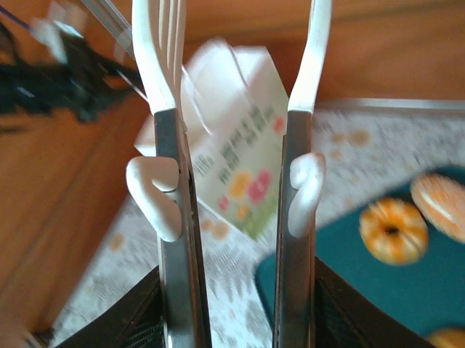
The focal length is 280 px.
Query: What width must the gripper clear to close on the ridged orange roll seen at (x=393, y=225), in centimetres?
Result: 8 cm.
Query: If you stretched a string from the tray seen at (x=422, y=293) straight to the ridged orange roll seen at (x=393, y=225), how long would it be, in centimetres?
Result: 10 cm.
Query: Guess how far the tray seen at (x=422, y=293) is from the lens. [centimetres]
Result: 39 cm.
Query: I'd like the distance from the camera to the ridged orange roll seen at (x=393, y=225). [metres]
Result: 0.40 m.
